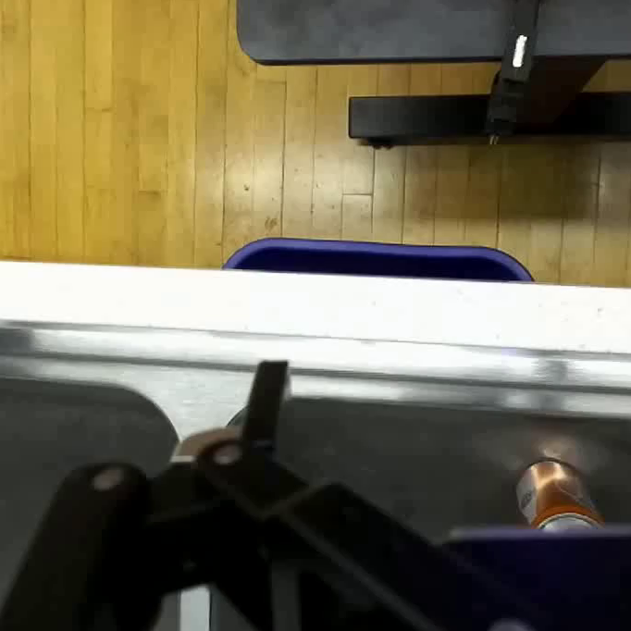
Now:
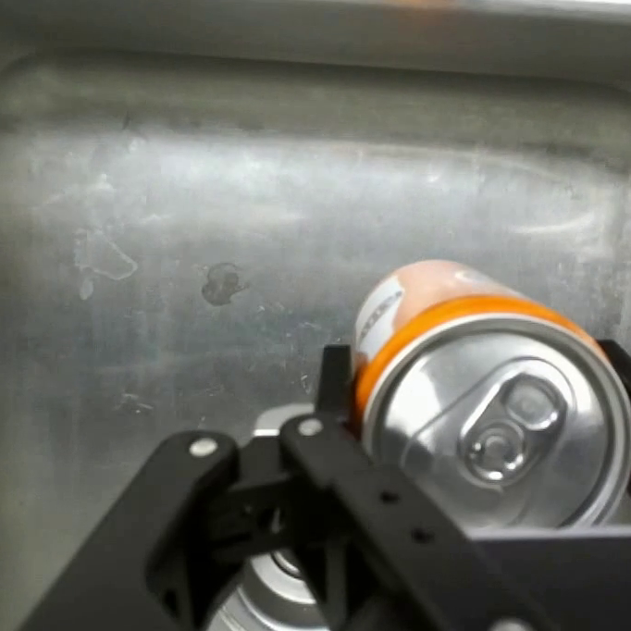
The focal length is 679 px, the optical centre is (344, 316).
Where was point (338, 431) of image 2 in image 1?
on the gripper
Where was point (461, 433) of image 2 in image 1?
out of view
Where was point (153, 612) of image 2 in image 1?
on the gripper
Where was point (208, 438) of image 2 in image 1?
on the gripper
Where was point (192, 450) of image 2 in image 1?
on the gripper
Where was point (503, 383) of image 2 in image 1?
out of view
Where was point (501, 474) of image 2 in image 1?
out of view
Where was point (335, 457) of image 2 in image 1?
on the gripper
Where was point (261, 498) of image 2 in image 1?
on the gripper
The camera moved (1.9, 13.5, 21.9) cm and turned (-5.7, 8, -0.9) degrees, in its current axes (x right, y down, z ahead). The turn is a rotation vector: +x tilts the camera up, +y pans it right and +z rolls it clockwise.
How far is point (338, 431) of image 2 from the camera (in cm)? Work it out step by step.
Same point in image 1: it moves with the camera, so can't triangulate
Estimated depth ~ 12.3 cm
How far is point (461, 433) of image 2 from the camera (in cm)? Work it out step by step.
Same point in image 1: out of view, so can't triangulate
Estimated depth ~ 14.4 cm
